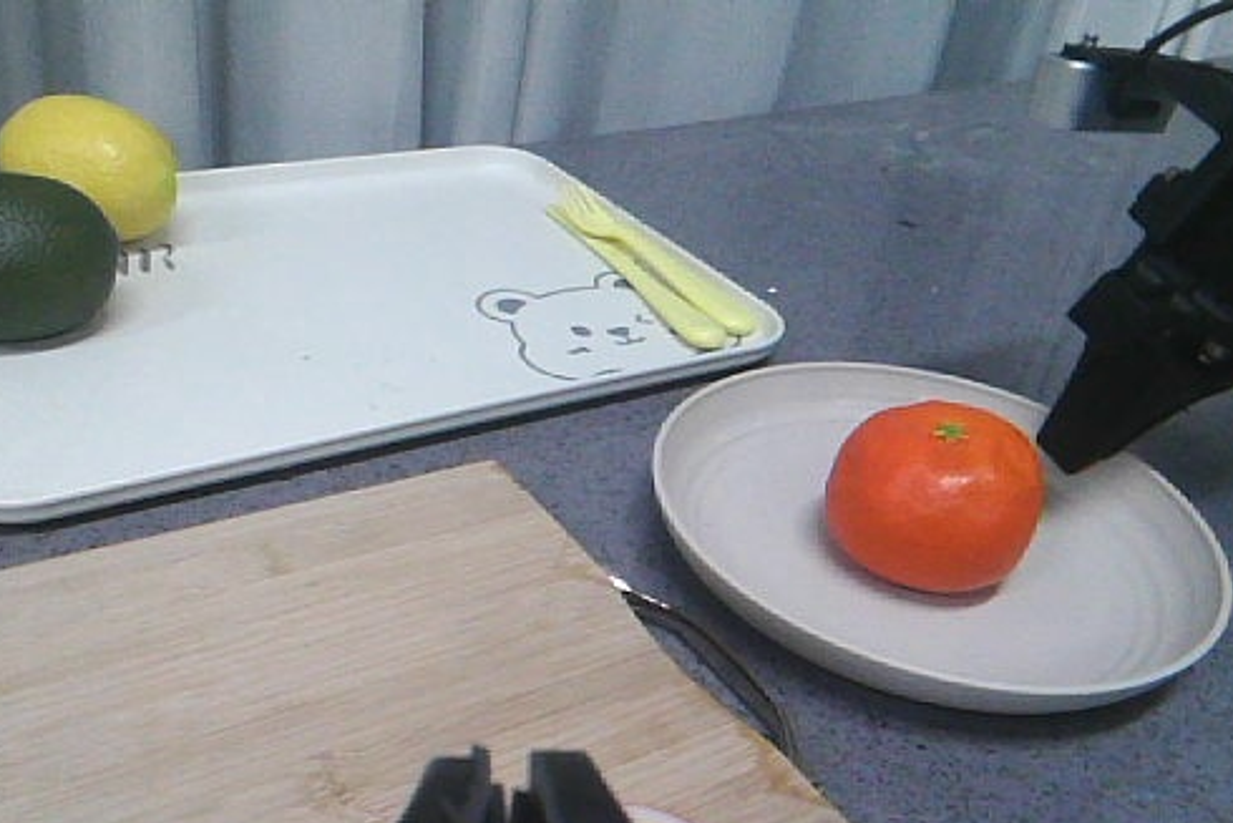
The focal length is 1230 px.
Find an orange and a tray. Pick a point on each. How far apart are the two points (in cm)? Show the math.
Orange: pixel (934, 492), depth ≈ 40.4 cm
Tray: pixel (323, 308), depth ≈ 56.8 cm
Offset in the image plane ≈ 24.2 cm
Depth offset = 56.8 − 40.4 = 16.4 cm
Straight-line distance = √(offset in the image plane² + depth offset²) = √(24.2² + 16.4²) = 29.2 cm
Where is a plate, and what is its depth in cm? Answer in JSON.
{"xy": [1118, 597], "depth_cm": 44.1}
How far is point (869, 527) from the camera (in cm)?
41.7
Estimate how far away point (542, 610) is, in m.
0.389
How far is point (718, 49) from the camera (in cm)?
86.1
